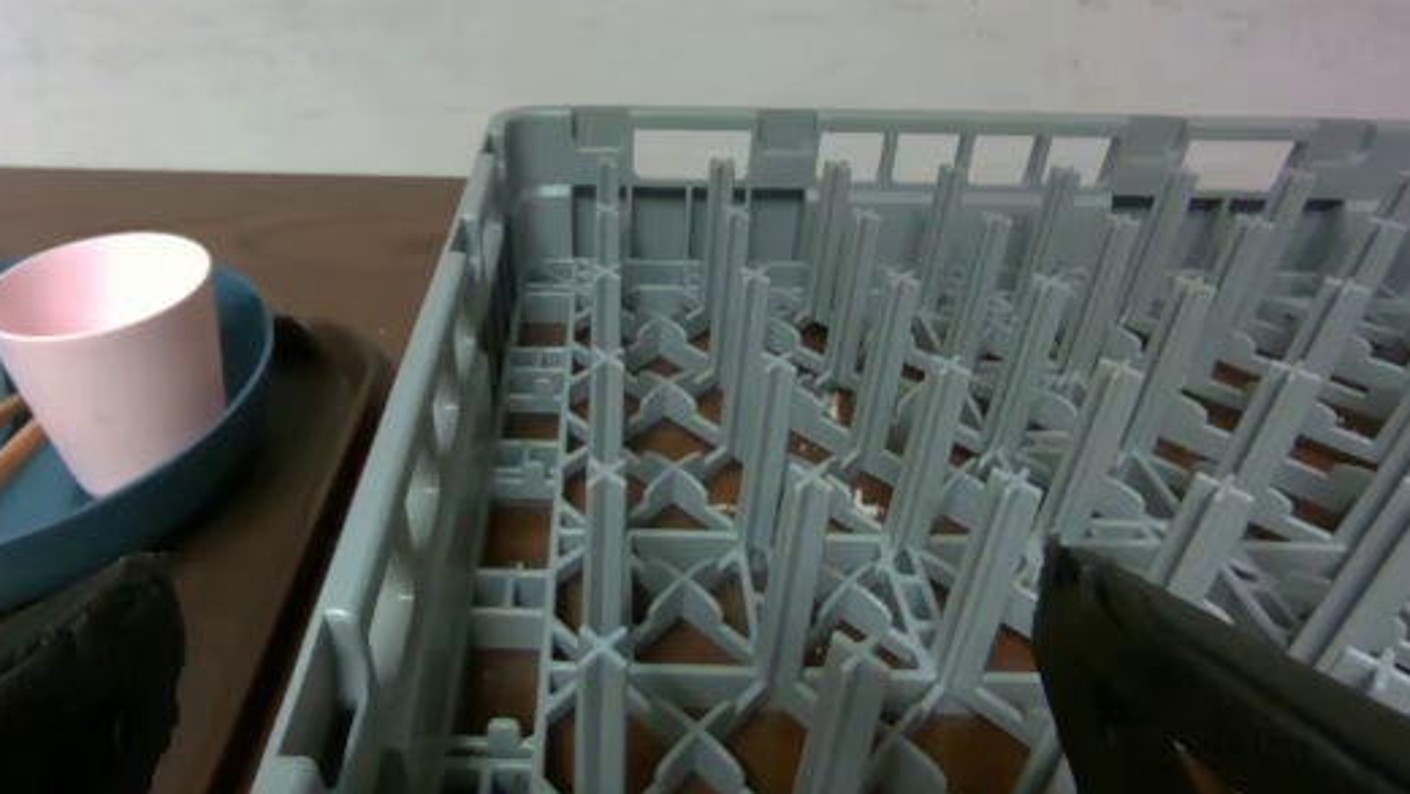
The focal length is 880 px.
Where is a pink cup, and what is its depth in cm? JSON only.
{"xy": [128, 283], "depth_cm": 33.4}
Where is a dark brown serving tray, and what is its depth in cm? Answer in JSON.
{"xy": [250, 551], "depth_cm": 31.3}
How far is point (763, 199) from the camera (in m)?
0.446
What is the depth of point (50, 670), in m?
0.074
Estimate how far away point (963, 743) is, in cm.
25.3
